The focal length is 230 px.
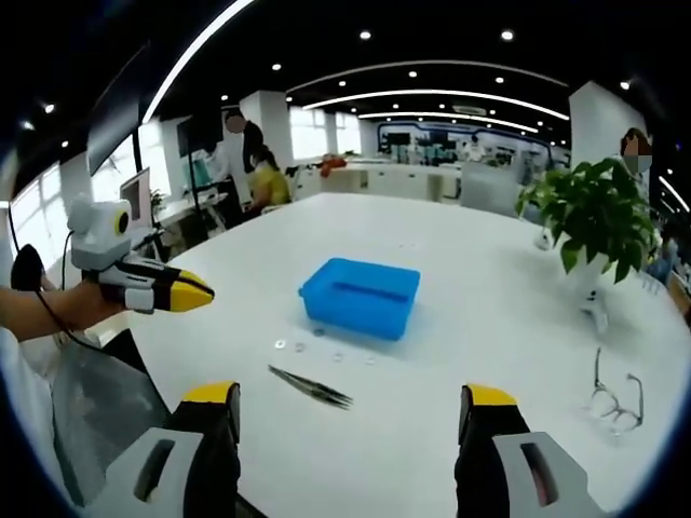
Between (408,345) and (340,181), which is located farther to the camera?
(340,181)

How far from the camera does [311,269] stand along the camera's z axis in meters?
0.501

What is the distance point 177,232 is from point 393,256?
9.361 feet

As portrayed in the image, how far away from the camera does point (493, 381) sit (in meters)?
0.227

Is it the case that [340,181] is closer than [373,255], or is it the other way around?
[373,255]

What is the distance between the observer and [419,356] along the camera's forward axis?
0.923ft

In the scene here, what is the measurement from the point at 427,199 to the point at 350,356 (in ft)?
8.639

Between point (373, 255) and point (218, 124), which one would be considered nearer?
point (373, 255)

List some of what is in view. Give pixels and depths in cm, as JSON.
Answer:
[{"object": "washers", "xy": [338, 355], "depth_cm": 29.5}, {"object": "dark tweezers", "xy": [311, 386], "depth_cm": 25.3}]

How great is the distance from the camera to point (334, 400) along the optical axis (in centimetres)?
23.4

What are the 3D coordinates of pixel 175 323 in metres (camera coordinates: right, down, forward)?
(-0.345, 0.095, 0.353)

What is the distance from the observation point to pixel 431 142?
447.0cm

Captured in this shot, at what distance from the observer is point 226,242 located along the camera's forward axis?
27.76 inches

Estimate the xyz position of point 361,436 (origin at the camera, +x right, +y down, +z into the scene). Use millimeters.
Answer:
(13, 167, 194)

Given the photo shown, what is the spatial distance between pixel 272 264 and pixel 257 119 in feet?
13.496

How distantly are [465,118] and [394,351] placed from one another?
19.470ft

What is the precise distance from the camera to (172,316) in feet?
1.211

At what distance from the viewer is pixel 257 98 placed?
2932mm
